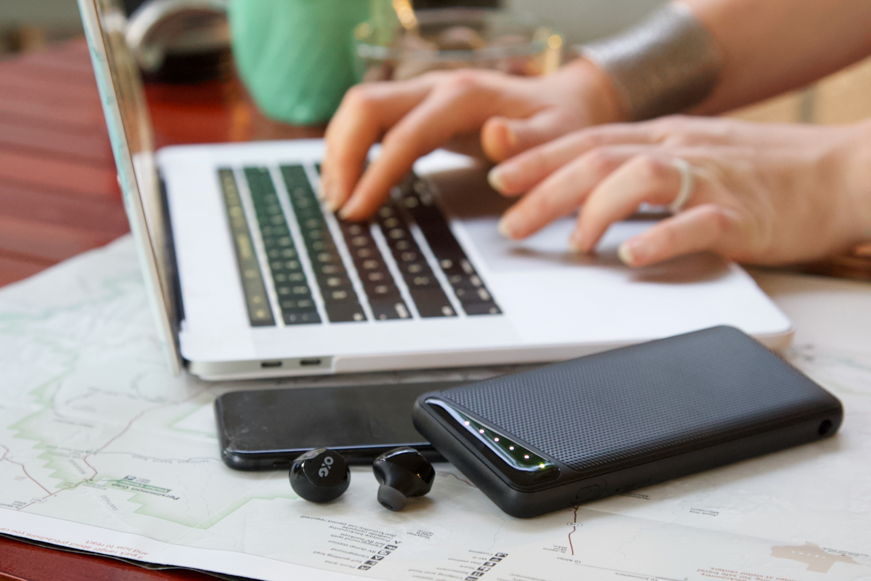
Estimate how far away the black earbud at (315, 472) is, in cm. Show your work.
Edge pixels: (289, 475), (350, 475)
Real size parallel to the image plane: about 2.3 cm
Apparent size = 350 - 289 = 61 px
Focal length: about 2070 px
Depth = focal length * real size / apparent size = 2070 * 2.3 / 61 = 78.0 cm
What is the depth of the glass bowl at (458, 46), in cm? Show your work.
Edge pixels: (356, 45), (563, 37)
Real size parallel to the image plane: about 11.6 cm
Apparent size = sqrt((563 - 356)^2 + (45 - 37)^2) = 207 px
Depth = focal length * real size / apparent size = 2070 * 11.6 / 207 = 116.0 cm
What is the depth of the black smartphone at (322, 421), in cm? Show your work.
Edge pixels: (218, 397), (461, 383)
Real size parallel to the image plane: about 9.5 cm
Apparent size = sqrt((461 - 218)^2 + (397 - 383)^2) = 243 px
Depth = focal length * real size / apparent size = 2070 * 9.5 / 243 = 80.9 cm
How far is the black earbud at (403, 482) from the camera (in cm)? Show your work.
Edge pixels: (400, 446), (400, 510)
Real size parallel to the image plane: about 2.4 cm
Apparent size = 510 - 446 = 64 px
Depth = focal length * real size / apparent size = 2070 * 2.4 / 64 = 77.6 cm
